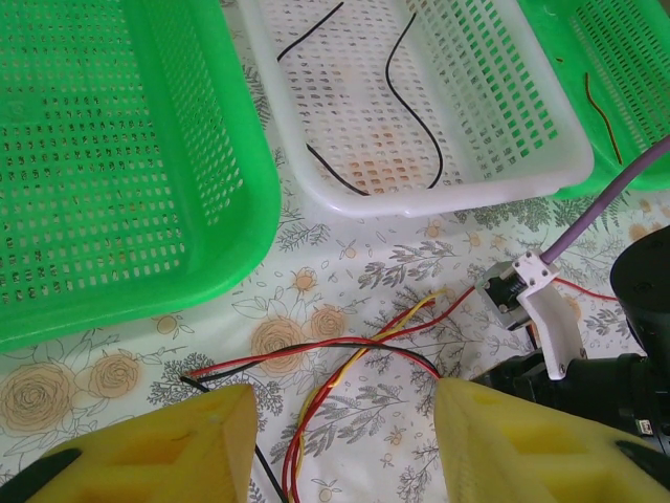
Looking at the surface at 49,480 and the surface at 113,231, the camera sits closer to the surface at 49,480.
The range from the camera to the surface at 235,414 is eight centimetres.
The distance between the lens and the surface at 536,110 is thirty-six centimetres.
